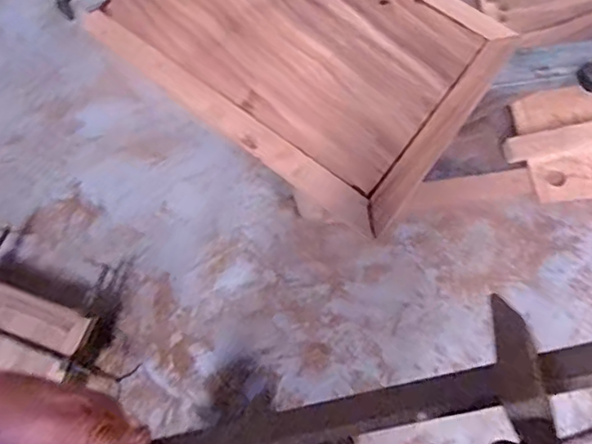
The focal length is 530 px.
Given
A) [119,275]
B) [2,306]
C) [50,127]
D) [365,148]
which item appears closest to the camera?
[365,148]

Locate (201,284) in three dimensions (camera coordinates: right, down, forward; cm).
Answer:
(-22.7, 14.9, 136.5)

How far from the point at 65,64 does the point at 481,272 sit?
1.302 m

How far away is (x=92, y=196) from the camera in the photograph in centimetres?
145.7

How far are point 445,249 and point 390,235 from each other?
14.2cm

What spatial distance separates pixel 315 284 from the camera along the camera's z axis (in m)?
1.347

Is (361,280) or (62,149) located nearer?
(361,280)

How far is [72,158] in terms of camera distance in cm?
149.5

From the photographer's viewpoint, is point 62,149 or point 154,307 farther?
point 62,149

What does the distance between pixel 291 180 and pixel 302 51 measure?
0.579 ft

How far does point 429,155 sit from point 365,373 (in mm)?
782

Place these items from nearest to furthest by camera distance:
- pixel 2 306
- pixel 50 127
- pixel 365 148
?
pixel 365 148, pixel 2 306, pixel 50 127

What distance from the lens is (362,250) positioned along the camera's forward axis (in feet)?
4.437

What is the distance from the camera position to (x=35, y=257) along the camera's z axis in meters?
1.398

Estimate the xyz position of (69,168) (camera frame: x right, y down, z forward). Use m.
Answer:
(-0.608, -0.154, 1.487)

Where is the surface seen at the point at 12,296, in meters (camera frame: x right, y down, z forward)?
(-0.614, 0.154, 1.255)

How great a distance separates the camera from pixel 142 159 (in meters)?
1.473

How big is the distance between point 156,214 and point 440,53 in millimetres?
960

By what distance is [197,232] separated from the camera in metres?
1.404

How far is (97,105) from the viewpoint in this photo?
153.4 centimetres

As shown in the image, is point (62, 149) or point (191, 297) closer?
point (191, 297)

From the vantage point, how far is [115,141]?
150.2 centimetres

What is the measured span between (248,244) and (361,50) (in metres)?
0.797
